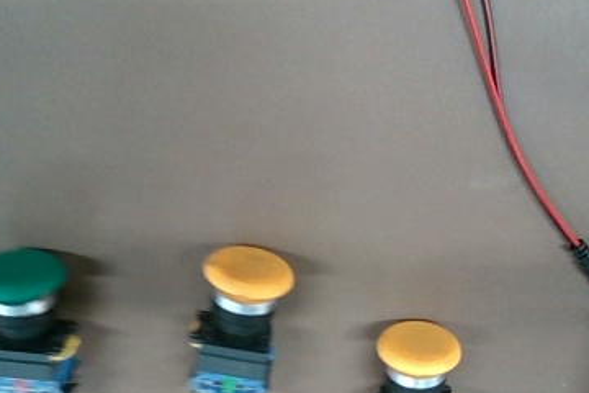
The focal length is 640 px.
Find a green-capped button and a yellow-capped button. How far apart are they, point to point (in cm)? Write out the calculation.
Green-capped button: pixel (17, 275), depth: about 27.8 cm
Yellow-capped button: pixel (251, 275), depth: about 27.5 cm
Offset in the image plane: about 10.3 cm
Depth offset = 27.8 - 27.5 = 0.3 cm
Total distance = sqrt(offset in the image plane^2 + depth offset^2) = sqrt(10.3^2 + 0.3^2) = 10.3 cm
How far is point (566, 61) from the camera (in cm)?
25.8
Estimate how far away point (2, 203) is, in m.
0.286
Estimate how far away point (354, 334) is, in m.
0.317
